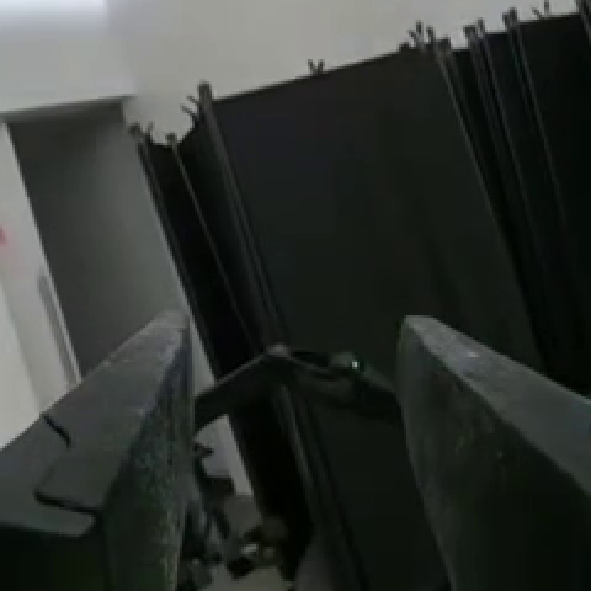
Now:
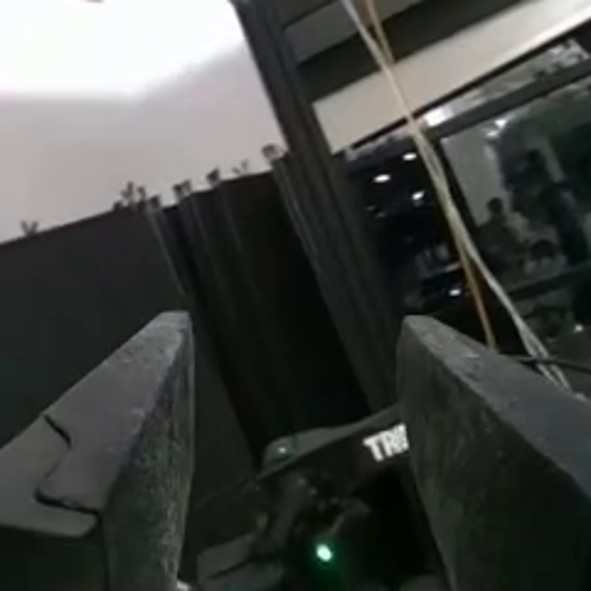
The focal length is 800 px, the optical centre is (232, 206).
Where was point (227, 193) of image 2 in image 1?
[524, 37]
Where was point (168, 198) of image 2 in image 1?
[459, 40]
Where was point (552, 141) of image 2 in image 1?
out of view
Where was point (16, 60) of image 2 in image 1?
out of view
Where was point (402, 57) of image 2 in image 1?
out of view
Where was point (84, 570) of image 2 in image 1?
on the gripper
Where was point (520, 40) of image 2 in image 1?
out of view
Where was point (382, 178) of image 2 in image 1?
out of view
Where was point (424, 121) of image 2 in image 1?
out of view
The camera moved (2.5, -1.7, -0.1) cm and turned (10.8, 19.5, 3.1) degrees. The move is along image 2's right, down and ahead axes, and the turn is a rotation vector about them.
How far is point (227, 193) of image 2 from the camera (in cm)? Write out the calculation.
Same point in image 1: (524, 37)
Lens distortion: small
Without the rotation = (524, 37) rotated by (-10.8, -19.5, -3.1) degrees = (231, 190)
Parallax in x = 231 - 227 = 4 px, too small to triangulate
Estimated depth: about 305.3 cm
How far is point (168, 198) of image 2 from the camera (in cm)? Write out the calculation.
Same point in image 1: (459, 40)
Lens distortion: small
Without the rotation = (459, 40) rotated by (-10.8, -19.5, -3.1) degrees = (174, 193)
Parallax in x = 174 - 168 = 6 px, too small to triangulate
Estimated depth: about 304.2 cm
